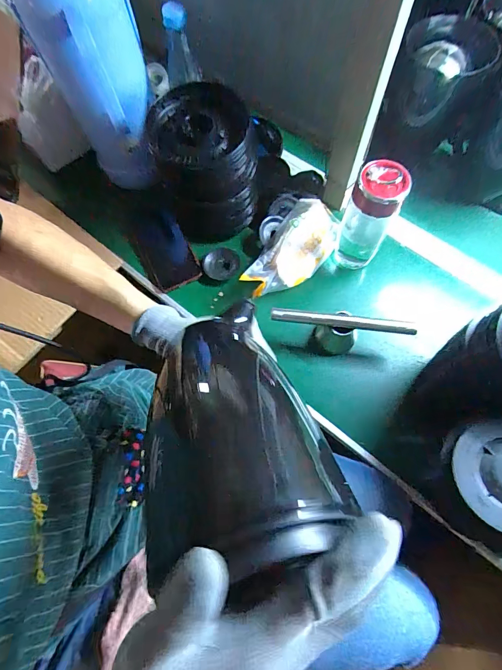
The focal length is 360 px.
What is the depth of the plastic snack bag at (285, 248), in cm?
58.4
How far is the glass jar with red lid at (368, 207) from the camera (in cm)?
53.3
